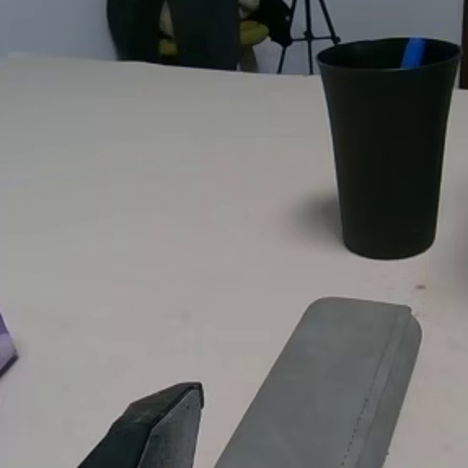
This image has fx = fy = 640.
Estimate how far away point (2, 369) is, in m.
0.32
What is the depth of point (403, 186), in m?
0.36
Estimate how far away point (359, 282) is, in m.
0.37
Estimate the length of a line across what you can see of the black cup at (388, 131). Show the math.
True size: about 13.1 cm
Endpoints: (388, 39), (388, 258)
Apparent size = 258 - 39 = 219 px
